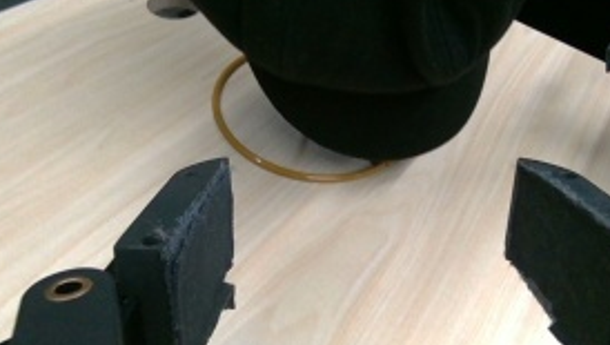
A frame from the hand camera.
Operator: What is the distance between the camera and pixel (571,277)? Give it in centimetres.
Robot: about 7.9 centimetres
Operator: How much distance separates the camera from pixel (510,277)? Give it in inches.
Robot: about 12.2 inches
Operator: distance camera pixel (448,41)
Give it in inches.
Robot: about 9.1 inches
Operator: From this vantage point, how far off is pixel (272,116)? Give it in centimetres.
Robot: about 37.8 centimetres
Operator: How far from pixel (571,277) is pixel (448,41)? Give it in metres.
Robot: about 0.173 metres
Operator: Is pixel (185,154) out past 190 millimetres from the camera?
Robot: yes
